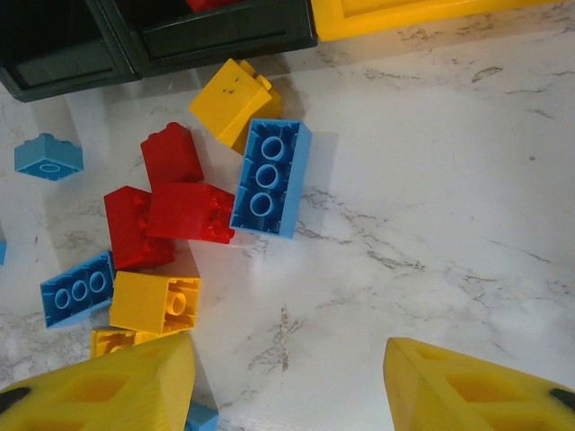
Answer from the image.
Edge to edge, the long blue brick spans 3.6cm.
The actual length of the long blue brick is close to 6.3cm.
